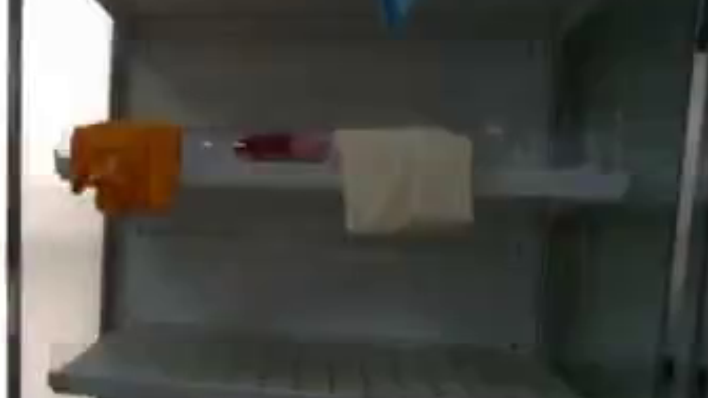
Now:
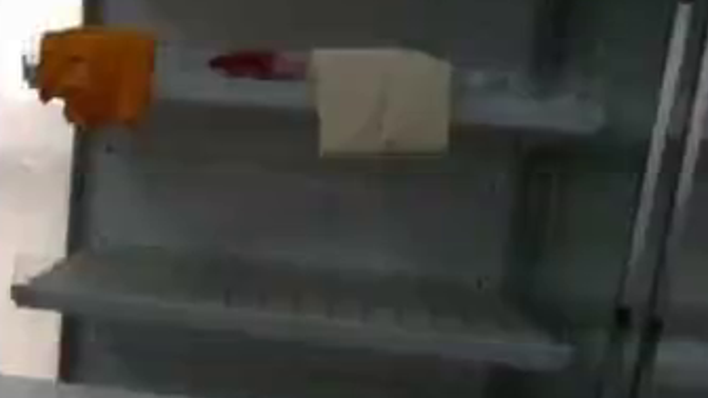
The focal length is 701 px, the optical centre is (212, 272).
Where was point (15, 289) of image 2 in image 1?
[52, 376]
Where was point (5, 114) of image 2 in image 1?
[39, 204]
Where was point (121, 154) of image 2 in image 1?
[151, 238]
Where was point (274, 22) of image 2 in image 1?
[295, 103]
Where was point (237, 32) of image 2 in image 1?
[258, 115]
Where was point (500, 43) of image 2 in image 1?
[517, 113]
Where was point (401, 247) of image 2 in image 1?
[432, 317]
